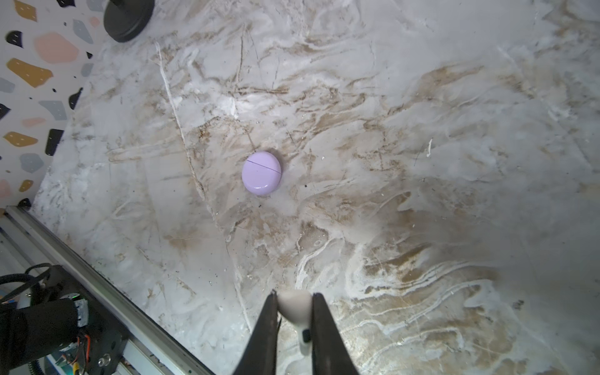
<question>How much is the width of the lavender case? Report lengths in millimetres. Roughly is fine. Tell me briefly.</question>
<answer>That'd be about 49 millimetres.</answer>
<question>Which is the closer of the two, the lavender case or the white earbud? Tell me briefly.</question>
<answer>The white earbud is closer to the camera.</answer>
